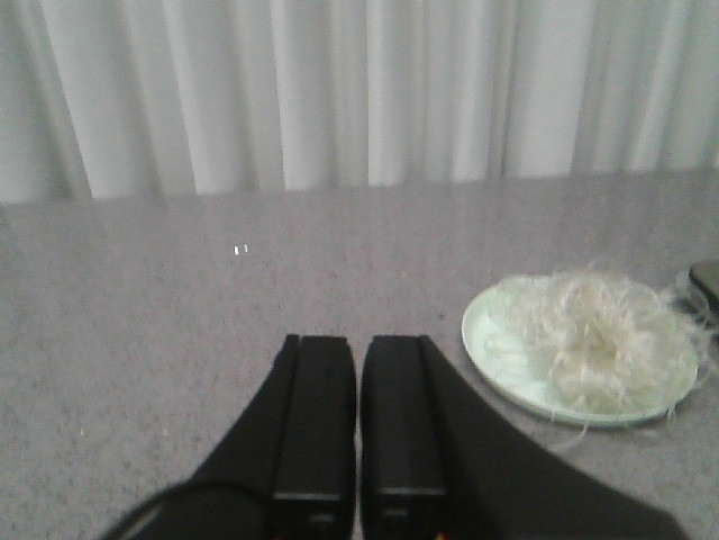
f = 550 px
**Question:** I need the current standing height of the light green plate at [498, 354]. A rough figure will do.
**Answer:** 2 cm

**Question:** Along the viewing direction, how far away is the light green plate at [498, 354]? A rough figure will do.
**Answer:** 47 cm

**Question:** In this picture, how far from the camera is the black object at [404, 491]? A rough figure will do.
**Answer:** 7 cm

